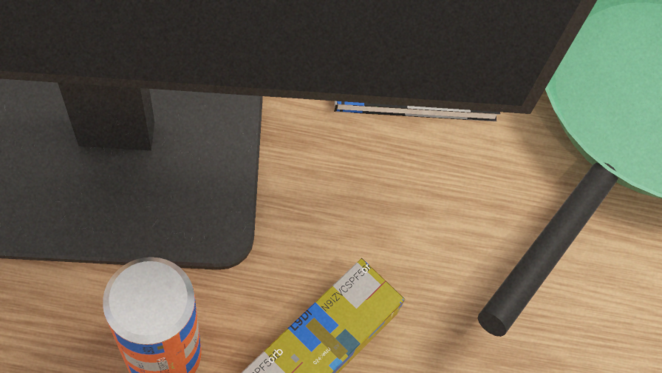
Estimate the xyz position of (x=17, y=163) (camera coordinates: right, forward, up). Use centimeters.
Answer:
(-23.6, 71.2, 1.8)

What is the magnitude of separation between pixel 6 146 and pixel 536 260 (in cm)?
40.1

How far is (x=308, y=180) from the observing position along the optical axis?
2.425ft

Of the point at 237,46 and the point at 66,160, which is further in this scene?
the point at 66,160

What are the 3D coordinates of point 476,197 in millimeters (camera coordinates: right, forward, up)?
(114, 747, -8)

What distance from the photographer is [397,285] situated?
71.0 centimetres

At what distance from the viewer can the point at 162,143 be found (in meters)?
0.73

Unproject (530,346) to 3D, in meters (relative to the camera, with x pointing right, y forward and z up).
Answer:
(0.148, 0.700, -0.118)

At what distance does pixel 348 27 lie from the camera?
1.808 ft

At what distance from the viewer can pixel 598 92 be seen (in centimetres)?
79.3

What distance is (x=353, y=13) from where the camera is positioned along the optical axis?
53.9cm

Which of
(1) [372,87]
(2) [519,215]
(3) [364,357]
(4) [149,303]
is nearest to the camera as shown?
(4) [149,303]

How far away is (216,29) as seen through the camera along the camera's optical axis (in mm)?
557

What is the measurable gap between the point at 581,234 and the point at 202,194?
29.6cm

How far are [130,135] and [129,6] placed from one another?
18.3 centimetres

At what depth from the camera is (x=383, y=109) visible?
0.77m

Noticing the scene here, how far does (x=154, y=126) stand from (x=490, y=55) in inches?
11.21

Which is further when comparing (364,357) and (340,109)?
(340,109)

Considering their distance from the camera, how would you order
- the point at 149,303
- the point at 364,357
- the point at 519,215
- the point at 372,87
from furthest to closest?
the point at 519,215, the point at 364,357, the point at 372,87, the point at 149,303

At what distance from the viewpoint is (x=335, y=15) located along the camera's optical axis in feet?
1.77

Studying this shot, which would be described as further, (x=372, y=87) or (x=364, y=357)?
(x=364, y=357)

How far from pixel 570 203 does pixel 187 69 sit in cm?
29.6

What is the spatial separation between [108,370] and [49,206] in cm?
13.1
